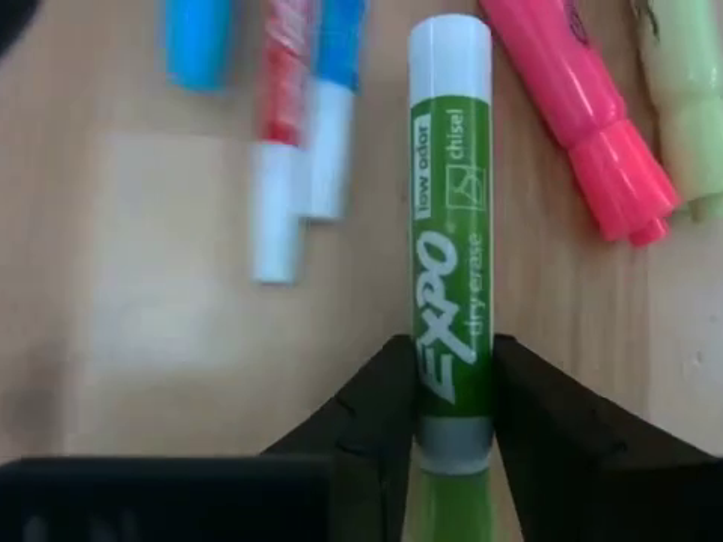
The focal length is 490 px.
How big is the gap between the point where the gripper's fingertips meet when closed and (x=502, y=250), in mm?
29

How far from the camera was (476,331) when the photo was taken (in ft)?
0.297

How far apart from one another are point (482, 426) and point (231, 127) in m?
0.085

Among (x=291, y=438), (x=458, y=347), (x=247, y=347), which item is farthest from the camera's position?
(x=247, y=347)

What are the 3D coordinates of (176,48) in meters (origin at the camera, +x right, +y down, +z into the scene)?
(-0.038, -0.046, 0.104)

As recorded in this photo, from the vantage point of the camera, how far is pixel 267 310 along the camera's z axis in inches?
4.38

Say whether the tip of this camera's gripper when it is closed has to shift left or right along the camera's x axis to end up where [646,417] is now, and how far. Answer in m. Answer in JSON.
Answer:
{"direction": "right", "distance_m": 0.048}

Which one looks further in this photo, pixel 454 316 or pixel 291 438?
pixel 454 316

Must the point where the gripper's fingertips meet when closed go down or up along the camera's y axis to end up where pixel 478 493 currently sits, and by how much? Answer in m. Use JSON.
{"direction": "down", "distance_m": 0.024}

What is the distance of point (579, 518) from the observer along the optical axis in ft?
0.196

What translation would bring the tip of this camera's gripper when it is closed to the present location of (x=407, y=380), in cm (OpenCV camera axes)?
(-1.3, -0.2, -2.6)

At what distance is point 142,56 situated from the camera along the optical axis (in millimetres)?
116

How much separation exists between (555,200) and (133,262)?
9.8 centimetres

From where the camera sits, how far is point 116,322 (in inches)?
4.33

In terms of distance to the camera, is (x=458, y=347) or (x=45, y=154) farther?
(x=45, y=154)

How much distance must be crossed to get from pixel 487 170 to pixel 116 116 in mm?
83

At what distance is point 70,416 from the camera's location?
4.24 inches

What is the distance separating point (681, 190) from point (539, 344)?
0.049m

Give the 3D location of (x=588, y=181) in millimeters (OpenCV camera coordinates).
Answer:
(52, -21, 107)

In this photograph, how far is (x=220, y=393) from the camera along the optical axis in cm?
10.9

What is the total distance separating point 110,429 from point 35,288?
34mm

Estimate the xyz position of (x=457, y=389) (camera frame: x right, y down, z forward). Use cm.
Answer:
(1.8, 2.2, 9.0)

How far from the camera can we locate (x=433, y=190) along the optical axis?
9.3 cm

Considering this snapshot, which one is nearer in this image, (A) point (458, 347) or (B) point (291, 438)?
(B) point (291, 438)

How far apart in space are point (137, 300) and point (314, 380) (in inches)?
1.65

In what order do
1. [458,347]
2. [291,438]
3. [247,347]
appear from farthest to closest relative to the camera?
[247,347] > [458,347] > [291,438]

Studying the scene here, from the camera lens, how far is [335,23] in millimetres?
109
